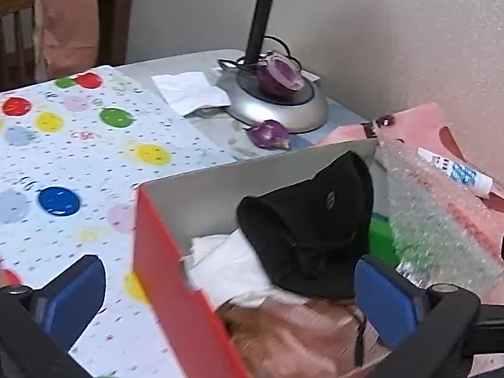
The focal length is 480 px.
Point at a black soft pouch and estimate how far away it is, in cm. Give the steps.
Location: (307, 231)
Endpoints: (262, 264), (370, 215)
Span in the image = √((370 - 262)² + (264 - 215)²) = 119 px
Physical span ≈ 8.8 cm
Distance from the camera = focal length × physical span / span in the image = 480 × 8.8 / 119 = 35.5 cm
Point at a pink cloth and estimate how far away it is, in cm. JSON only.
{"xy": [66, 23], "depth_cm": 106.8}
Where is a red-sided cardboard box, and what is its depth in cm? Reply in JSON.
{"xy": [183, 208], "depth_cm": 41.5}
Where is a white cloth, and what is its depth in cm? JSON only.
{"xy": [187, 93], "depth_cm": 70.5}
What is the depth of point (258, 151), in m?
0.623
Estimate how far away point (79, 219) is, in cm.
47.0
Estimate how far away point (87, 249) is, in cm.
44.1
